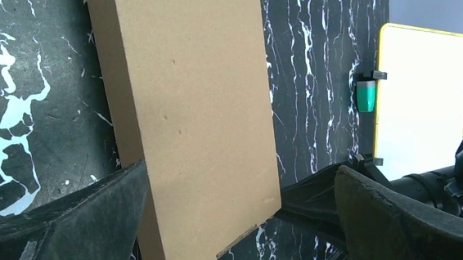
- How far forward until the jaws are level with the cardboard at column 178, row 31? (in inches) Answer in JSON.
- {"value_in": 3.4}
